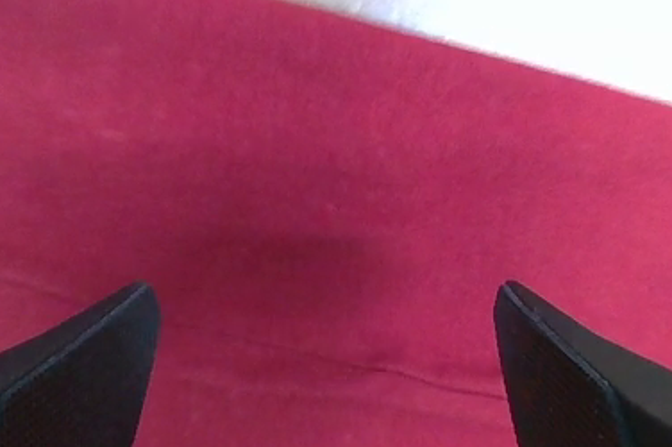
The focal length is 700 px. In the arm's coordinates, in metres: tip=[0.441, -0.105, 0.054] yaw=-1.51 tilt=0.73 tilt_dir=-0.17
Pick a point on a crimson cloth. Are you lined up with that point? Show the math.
Crimson cloth: at (27, 124)
Spot straight below the gripper: (302, 261)
Error right in the picture ≈ -0.064 m
Error up in the picture ≈ 0.036 m
Picture right, in the arm's axes = (cos(yaw), sin(yaw)) = (cos(-1.51), sin(-1.51)) = (0.061, -0.998)
Picture up, in the arm's axes = (-sin(yaw), cos(yaw)) = (0.998, 0.061)
Move = error right × picture right + error up × picture up = -0.064 × (0.061, -0.998) + 0.036 × (0.998, 0.061) = (0.032, 0.066) m
New position = tip + move = (0.441, -0.105) + (0.032, 0.066) = (0.473, -0.039) m
Length of the move = √(0.032² + 0.066²) = 0.073 m
Lined up (within 0.02 m)? 0.073 ≥ 0.02, so no
